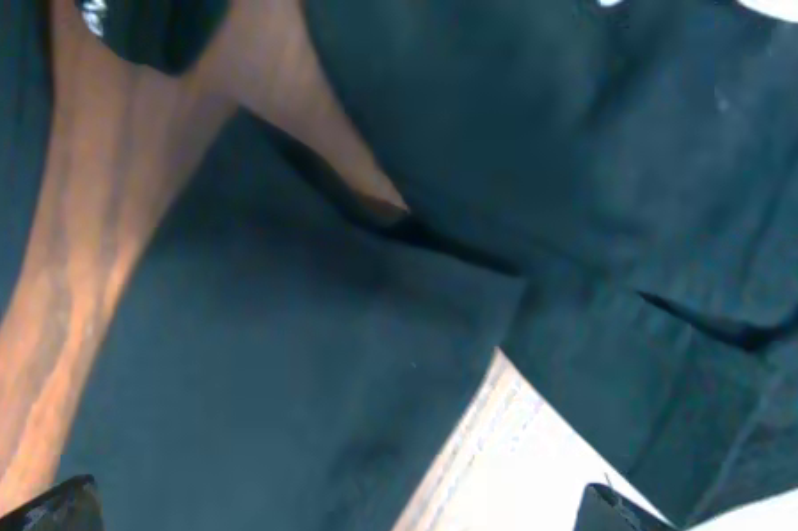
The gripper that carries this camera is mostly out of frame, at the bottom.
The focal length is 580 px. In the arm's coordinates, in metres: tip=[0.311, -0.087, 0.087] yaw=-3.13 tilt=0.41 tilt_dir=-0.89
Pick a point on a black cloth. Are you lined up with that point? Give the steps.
Black cloth: at (647, 151)
Where the gripper would land: (416, 394)
Gap right in the picture ≈ 0.063 m
Gap up in the picture ≈ 0.073 m
Picture right, in the arm's axes = (cos(yaw), sin(yaw)) = (cos(-3.13), sin(-3.13)) = (-1.000, -0.012)
Picture up, in the arm's axes = (-sin(yaw), cos(yaw)) = (0.012, -1.000)
Move = gap right × picture right + gap up × picture up = 0.063 × (-1.000, -0.012) + 0.073 × (0.012, -1.000) = (-0.062, -0.074) m
Goal = tip + move = (0.311, -0.087) + (-0.062, -0.074) = (0.249, -0.161) m
Distance to move = √((-0.062)² + (-0.074)²) = 0.097 m
Lined up (within 0.02 m)? 0.097 ≥ 0.02, so no
